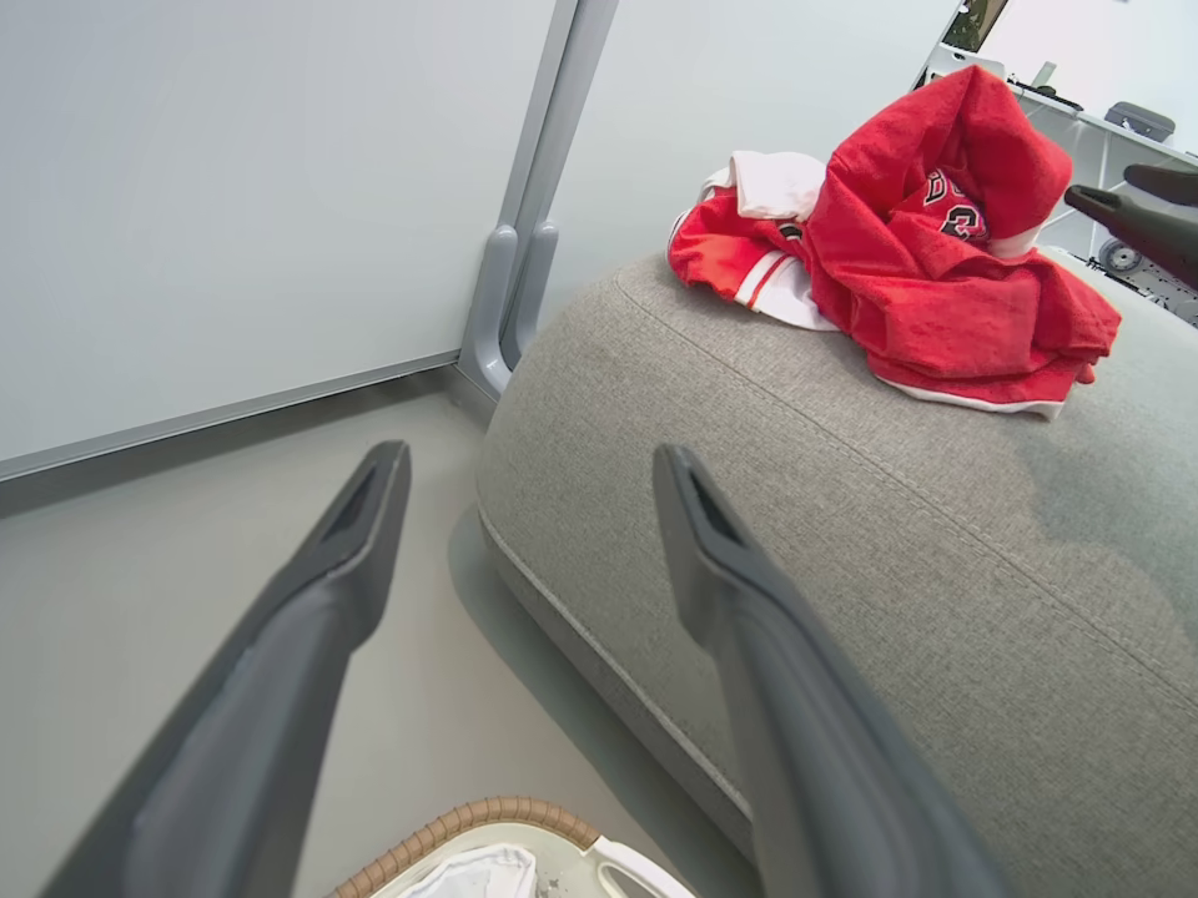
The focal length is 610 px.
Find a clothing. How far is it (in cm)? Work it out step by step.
Location: (936, 273)
Endpoints: (837, 149), (970, 404)
Apparent span = √((970 − 837)² + (404 − 149)²) = 288 px
Physical span ≈ 15.8 cm
Depth = focal length × physical span ÷ apparent span = 610 × 15.8 ÷ 288 = 33.5 cm
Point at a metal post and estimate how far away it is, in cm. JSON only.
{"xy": [514, 251], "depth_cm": 70.7}
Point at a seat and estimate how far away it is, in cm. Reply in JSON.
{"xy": [900, 561], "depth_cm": 28.6}
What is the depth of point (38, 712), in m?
0.394
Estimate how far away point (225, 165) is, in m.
0.430
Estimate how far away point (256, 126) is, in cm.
42.9
